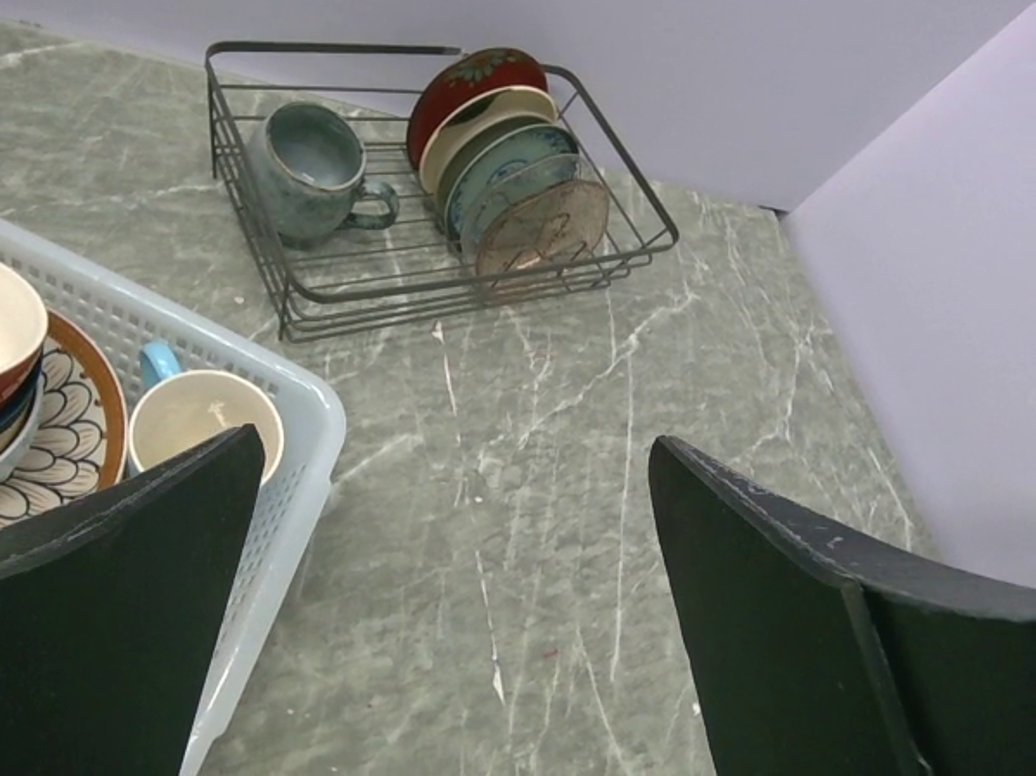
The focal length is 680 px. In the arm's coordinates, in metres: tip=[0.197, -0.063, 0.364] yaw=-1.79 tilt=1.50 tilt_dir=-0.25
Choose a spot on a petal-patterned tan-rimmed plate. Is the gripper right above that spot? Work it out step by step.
Petal-patterned tan-rimmed plate: at (73, 460)
Going straight down, the gripper lands at: (254, 659)
Offset right in the image ≈ -0.117 m
Offset up in the image ≈ 0.101 m
Image right, in the arm's axes = (cos(yaw), sin(yaw)) = (cos(-1.79), sin(-1.79)) = (-0.217, -0.976)
Image up, in the arm's axes = (-sin(yaw), cos(yaw)) = (0.976, -0.217)
Move = offset right * image right + offset up * image up = -0.117 * (-0.217, -0.976) + 0.101 * (0.976, -0.217) = (0.124, 0.092) m
Goal = tip + move = (0.197, -0.063) + (0.124, 0.092) = (0.321, 0.029) m
Length of the move = sqrt(0.124^2 + 0.092^2) = 0.154 m
Lined up (within 0.02 m)? 0.154 >= 0.02, so no
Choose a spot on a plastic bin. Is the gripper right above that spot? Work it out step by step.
Plastic bin: at (120, 313)
Going straight down, the gripper lands at: (254, 659)
Offset right in the image ≈ -0.119 m
Offset up in the image ≈ 0.189 m
Image right, in the arm's axes = (cos(yaw), sin(yaw)) = (cos(-1.79), sin(-1.79)) = (-0.217, -0.976)
Image up, in the arm's axes = (-sin(yaw), cos(yaw)) = (0.976, -0.217)
Move = offset right * image right + offset up * image up = -0.119 * (-0.217, -0.976) + 0.189 * (0.976, -0.217) = (0.210, 0.075) m
Goal = tip + move = (0.197, -0.063) + (0.210, 0.075) = (0.407, 0.012) m
Length of the move = sqrt(0.210^2 + 0.075^2) = 0.223 m
Lined up (within 0.02 m)? 0.223 >= 0.02, so no
